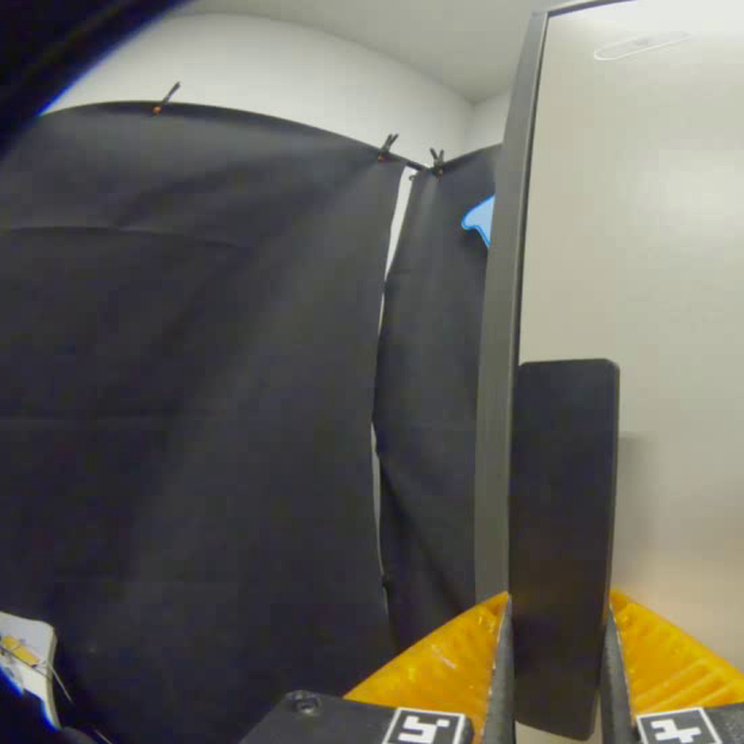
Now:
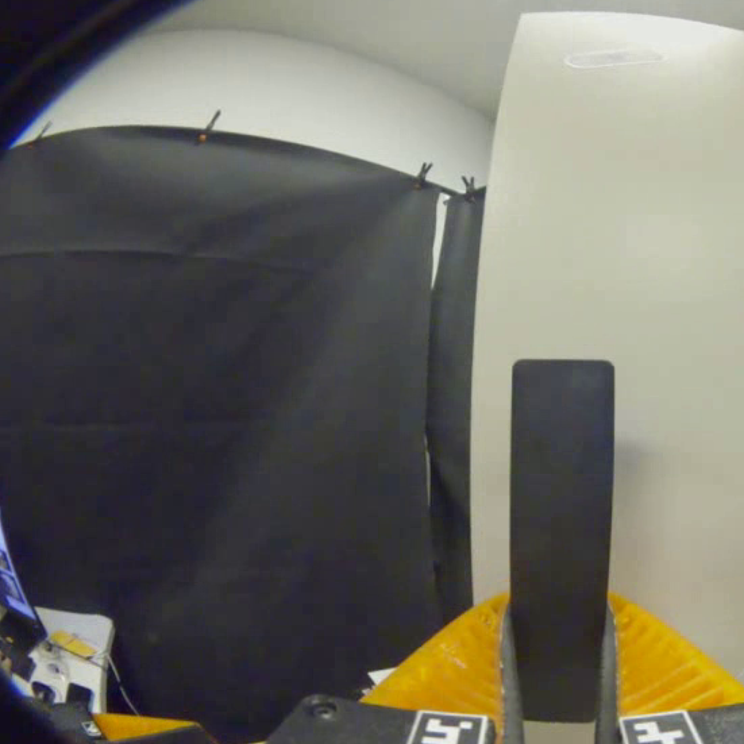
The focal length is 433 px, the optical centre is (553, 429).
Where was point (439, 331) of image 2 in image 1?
[393, 313]
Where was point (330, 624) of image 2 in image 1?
[274, 642]
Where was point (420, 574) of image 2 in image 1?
[370, 587]
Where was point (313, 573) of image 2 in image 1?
[253, 585]
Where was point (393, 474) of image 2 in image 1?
[339, 473]
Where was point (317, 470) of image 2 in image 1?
[254, 469]
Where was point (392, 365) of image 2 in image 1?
[338, 350]
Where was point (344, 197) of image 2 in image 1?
[298, 169]
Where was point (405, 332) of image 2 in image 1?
[355, 314]
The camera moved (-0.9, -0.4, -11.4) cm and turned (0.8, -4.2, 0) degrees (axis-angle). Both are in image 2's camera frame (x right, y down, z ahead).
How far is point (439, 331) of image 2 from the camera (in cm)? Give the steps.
Same point in image 1: (393, 313)
Lens distortion: too large to triangulate
Estimated depth ≈ 107.7 cm
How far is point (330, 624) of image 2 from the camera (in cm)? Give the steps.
Same point in image 1: (274, 642)
Lens distortion: too large to triangulate
Estimated depth ≈ 73.3 cm
